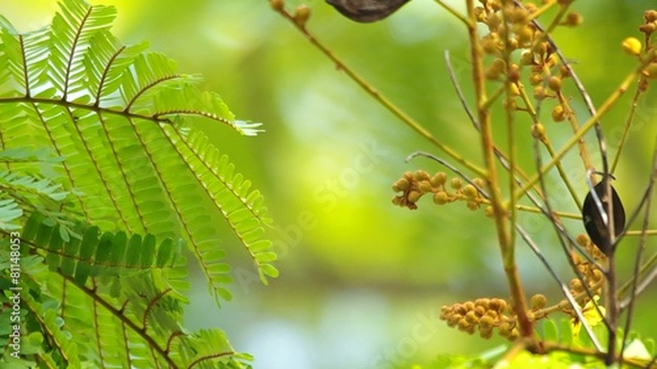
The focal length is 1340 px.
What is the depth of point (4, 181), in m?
1.06
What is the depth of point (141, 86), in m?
1.19
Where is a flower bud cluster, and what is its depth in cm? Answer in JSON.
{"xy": [490, 317], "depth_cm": 91.6}
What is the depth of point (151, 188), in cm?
121.3
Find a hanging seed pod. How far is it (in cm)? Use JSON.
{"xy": [598, 219], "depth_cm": 93.9}
